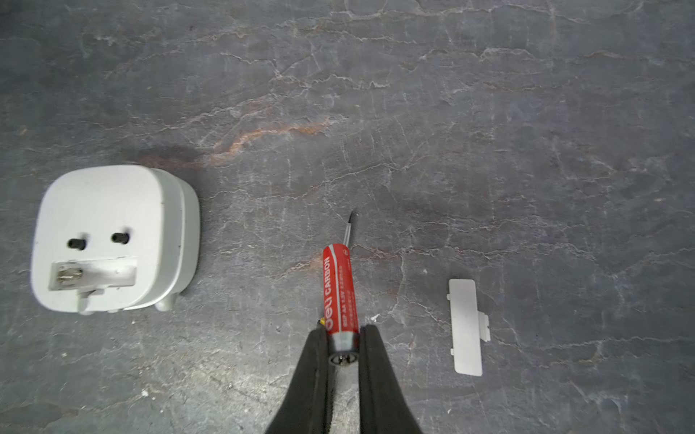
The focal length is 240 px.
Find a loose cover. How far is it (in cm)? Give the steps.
Position in the image: (466, 326)
Endpoints: (451, 328), (488, 325)
Size in pixels = sqrt((488 - 451)**2 + (328 - 325)**2) = 37 px
Real size ~ 2.6 cm
Distance = focal length * real size / size in pixels = 240 * 2.6 / 37 = 16.9 cm
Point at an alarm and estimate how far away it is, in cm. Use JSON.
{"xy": [109, 225], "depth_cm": 15.9}
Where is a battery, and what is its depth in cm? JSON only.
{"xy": [339, 290], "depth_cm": 10.1}
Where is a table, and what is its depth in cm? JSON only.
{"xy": [489, 113], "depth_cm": 19.4}
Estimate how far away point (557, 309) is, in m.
0.168
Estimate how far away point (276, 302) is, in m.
0.181
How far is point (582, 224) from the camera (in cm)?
17.6
